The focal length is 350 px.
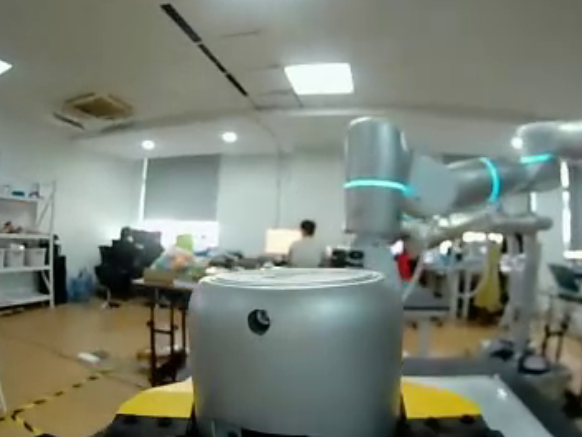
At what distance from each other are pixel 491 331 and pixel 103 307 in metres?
5.104

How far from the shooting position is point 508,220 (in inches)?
67.45

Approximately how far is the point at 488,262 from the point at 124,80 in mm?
4699

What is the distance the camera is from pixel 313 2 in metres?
2.107

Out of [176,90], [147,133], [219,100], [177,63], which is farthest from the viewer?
[147,133]

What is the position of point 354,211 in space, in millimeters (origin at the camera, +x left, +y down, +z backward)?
(-98, -12, -537)

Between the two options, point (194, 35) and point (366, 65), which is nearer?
point (194, 35)

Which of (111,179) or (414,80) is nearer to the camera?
(414,80)

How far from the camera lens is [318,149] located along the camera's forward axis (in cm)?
537.8

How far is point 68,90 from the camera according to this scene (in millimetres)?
3191

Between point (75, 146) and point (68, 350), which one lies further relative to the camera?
point (75, 146)

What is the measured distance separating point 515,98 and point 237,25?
2.913 metres

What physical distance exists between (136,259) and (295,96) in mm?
3499

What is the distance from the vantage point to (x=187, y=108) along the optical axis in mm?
4078

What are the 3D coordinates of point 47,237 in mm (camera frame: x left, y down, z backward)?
(3404, 224, -4027)

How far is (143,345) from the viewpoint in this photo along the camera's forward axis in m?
3.009

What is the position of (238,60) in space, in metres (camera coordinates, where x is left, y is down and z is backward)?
(0.484, -1.447, -2.960)

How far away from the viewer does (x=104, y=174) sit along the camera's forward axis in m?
5.320

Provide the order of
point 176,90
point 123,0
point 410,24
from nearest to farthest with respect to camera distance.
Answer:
point 123,0 → point 410,24 → point 176,90

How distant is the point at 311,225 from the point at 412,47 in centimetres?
235.9

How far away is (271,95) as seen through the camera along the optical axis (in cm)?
372.5

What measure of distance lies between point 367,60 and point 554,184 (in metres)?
2.571

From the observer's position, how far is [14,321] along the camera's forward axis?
113.80 inches
